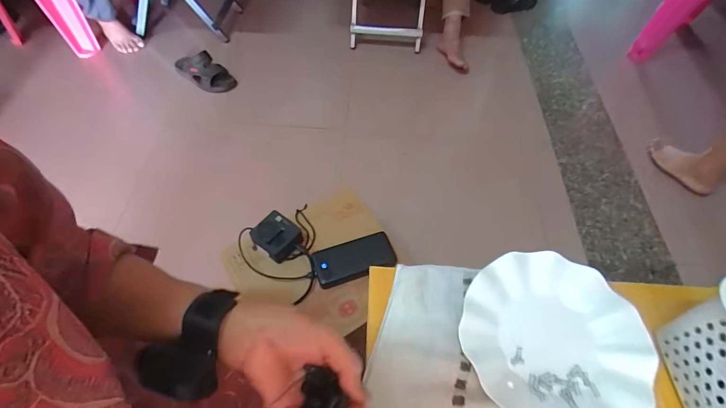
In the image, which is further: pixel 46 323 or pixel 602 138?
pixel 602 138

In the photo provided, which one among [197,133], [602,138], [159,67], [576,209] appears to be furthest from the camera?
[197,133]

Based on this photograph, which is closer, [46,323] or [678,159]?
[46,323]

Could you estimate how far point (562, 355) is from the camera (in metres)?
0.380

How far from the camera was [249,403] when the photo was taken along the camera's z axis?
1.378 feet

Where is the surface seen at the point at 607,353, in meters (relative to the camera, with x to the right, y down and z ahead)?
(0.251, 0.154, 0.376)

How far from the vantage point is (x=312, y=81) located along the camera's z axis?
159.6cm

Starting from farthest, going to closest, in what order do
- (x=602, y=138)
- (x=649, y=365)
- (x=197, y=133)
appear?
(x=197, y=133) → (x=602, y=138) → (x=649, y=365)

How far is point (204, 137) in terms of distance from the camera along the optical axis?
1.656m

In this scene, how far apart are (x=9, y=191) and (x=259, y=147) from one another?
1.553 m

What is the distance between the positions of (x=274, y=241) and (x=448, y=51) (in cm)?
114.6

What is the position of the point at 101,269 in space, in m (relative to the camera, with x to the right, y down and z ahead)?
(-0.237, 0.059, 0.331)

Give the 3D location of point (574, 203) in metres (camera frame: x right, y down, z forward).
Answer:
(0.629, -0.002, 1.090)

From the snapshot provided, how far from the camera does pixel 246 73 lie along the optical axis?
1562 millimetres

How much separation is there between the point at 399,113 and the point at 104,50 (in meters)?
1.190

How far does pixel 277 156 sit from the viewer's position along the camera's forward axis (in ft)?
5.798

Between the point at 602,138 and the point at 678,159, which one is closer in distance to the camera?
the point at 678,159

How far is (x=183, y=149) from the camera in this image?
1.672 m

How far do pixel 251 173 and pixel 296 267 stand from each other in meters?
1.177

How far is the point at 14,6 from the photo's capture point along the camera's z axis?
1.295 metres

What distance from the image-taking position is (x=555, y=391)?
0.358 metres

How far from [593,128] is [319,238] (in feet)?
3.496

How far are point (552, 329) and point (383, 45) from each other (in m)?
1.370
